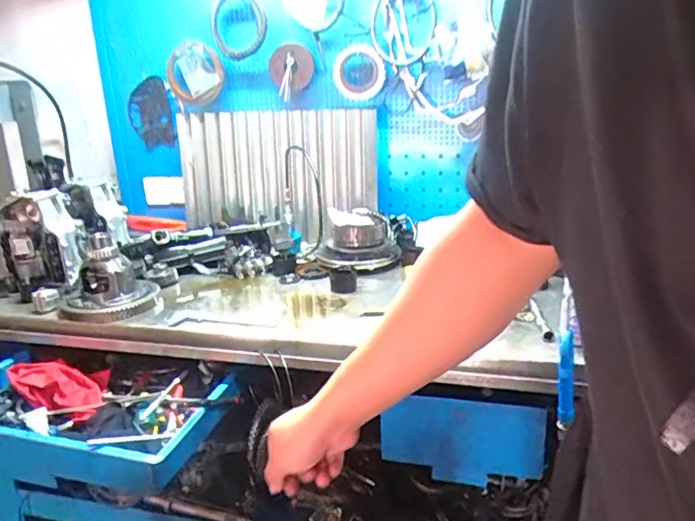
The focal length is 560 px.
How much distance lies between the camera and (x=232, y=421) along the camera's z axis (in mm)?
1424

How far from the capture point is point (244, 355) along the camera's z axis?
1.112m

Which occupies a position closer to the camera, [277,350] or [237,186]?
[277,350]

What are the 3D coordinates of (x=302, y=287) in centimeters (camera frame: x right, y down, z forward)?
(-10.9, 6.7, 136.3)

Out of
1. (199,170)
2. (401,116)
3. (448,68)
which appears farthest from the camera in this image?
(199,170)

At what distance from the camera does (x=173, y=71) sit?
139.4cm

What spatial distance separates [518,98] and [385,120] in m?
1.248

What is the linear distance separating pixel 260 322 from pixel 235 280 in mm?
244

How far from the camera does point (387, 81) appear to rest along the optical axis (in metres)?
1.450

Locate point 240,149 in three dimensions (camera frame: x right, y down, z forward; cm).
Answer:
(-31.5, -32.5, 163.1)

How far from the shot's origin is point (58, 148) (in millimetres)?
1807

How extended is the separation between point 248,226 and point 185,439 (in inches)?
30.84

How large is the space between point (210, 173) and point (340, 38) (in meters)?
0.582

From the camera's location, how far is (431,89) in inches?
55.07

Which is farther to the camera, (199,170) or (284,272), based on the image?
(199,170)

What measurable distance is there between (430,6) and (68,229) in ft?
3.424

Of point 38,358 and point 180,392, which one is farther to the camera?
point 38,358

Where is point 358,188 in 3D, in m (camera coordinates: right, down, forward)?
(0.031, -0.203, 1.559)

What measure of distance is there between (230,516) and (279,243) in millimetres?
708

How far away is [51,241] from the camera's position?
1.364 m

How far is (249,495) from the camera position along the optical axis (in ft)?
4.645

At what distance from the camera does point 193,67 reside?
1401mm

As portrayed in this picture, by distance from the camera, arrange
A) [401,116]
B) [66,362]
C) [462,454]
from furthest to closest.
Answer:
1. [401,116]
2. [66,362]
3. [462,454]
